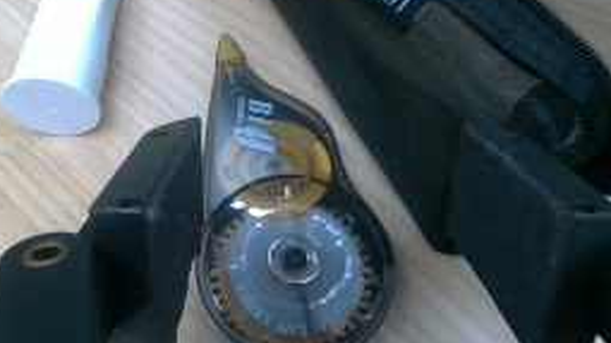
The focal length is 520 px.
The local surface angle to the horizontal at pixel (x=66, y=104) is 83 degrees.
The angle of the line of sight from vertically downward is 30 degrees.
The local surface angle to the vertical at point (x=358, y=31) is 5 degrees.
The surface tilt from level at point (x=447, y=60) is 78 degrees.
